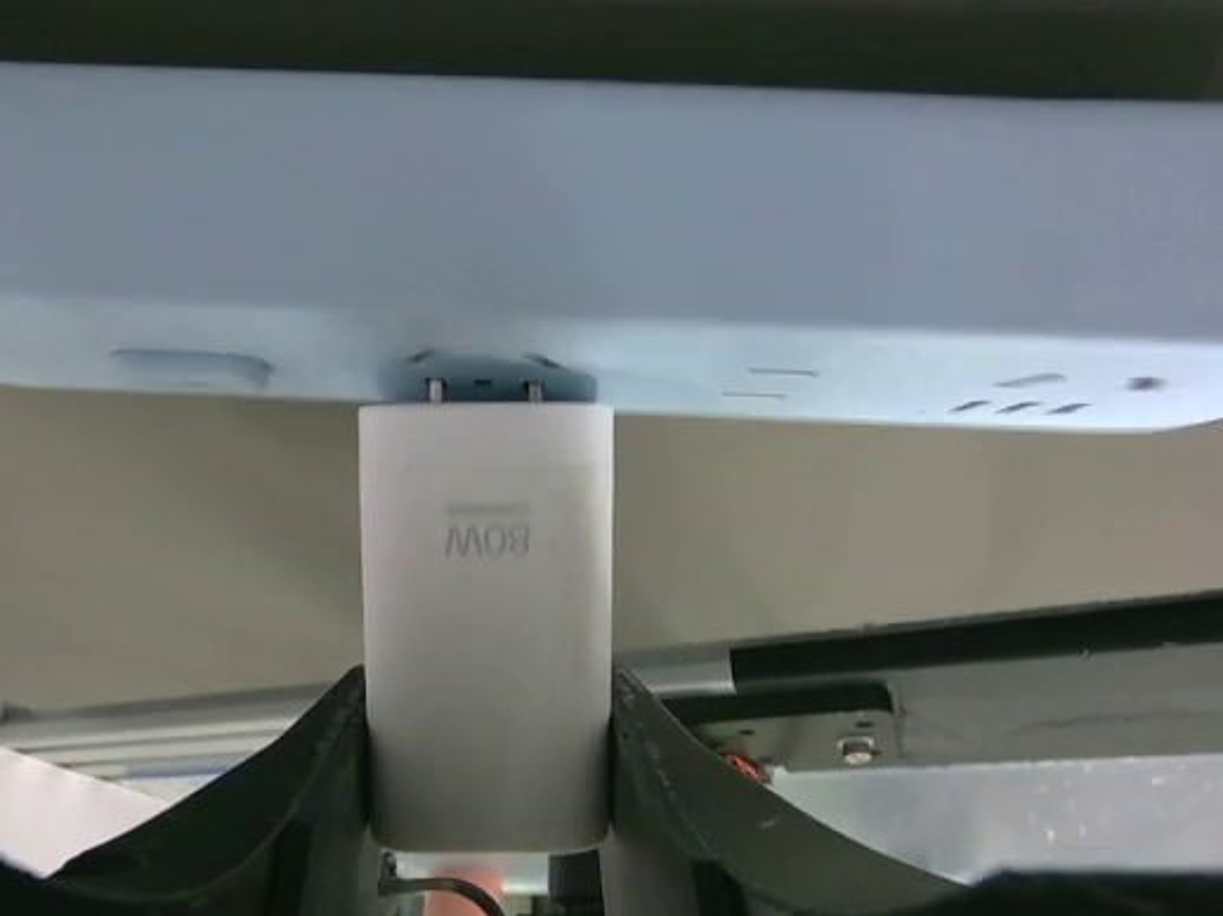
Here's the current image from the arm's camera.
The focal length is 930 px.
Give me the range from the camera to the white adapter near (485,496).
[A] 25.6 cm [B] 11.8 cm
[B] 11.8 cm
How wide must the gripper open to fit around the white adapter near (485,496)?
[A] 3.2 cm [B] 5.5 cm [C] 1.9 cm [D] 9.5 cm
[A] 3.2 cm
I need the length of the white adapter near (485,496).
[A] 3.4 cm [B] 10.3 cm [C] 5.9 cm
[C] 5.9 cm
